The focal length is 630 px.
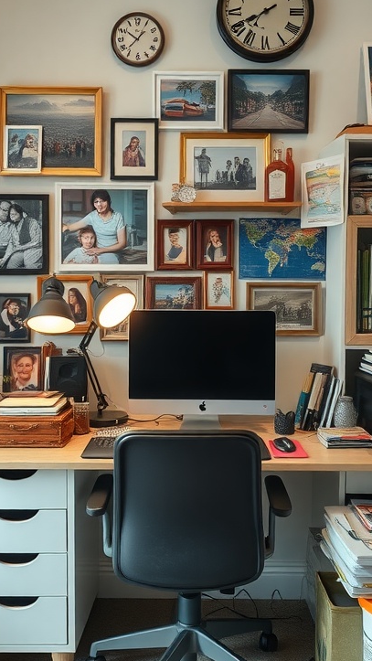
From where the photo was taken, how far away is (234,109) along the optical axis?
2510 millimetres

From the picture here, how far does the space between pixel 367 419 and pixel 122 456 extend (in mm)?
954

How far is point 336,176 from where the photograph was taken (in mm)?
2247

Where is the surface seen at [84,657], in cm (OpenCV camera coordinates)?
(-35, 115, 224)

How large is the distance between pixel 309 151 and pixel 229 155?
33 cm

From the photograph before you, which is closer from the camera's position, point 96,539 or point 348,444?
point 348,444

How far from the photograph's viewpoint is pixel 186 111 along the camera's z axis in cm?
252

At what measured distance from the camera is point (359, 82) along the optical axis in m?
2.50

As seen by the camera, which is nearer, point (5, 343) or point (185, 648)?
point (185, 648)

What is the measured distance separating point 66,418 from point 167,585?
687 mm

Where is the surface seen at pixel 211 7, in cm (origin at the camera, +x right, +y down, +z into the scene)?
(10, -131, 251)

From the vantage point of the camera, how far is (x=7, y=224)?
8.46 ft

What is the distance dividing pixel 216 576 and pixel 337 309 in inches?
41.4

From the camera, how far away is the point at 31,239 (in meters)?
2.58

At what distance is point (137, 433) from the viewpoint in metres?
1.72

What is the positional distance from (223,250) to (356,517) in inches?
45.1

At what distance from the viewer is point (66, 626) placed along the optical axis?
2073 millimetres

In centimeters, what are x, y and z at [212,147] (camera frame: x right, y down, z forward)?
(11, -74, 253)

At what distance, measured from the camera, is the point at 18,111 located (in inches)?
100.0

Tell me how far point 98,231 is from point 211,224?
463 mm
